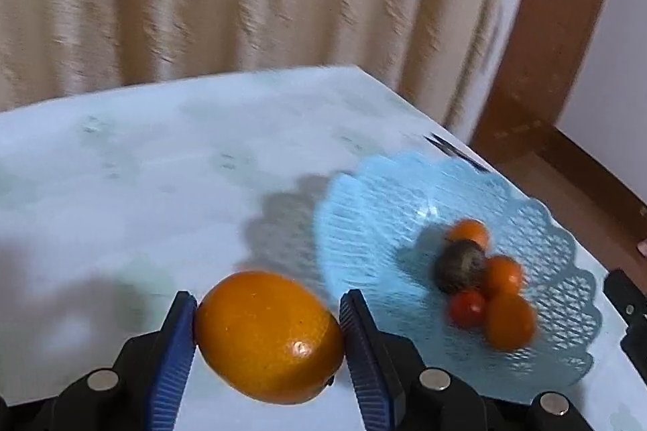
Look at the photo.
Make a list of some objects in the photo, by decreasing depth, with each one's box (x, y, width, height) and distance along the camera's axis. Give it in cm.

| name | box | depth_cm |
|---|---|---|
| light blue plastic basket | [314, 153, 288, 250] | 30.5 |
| dark brown round fruit | [432, 239, 54, 55] | 25.5 |
| small red tomato | [447, 289, 39, 40] | 24.4 |

